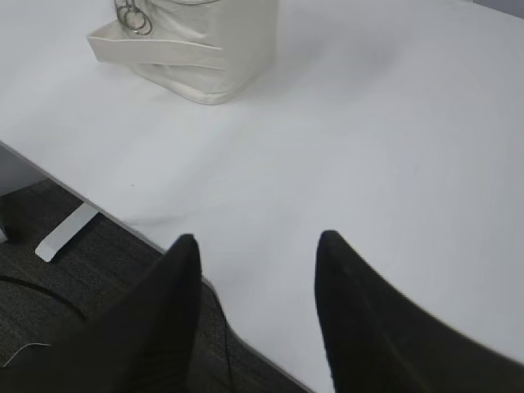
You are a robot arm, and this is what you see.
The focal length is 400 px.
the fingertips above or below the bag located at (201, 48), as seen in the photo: below
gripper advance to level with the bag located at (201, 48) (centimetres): 32.5
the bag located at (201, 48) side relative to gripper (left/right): left
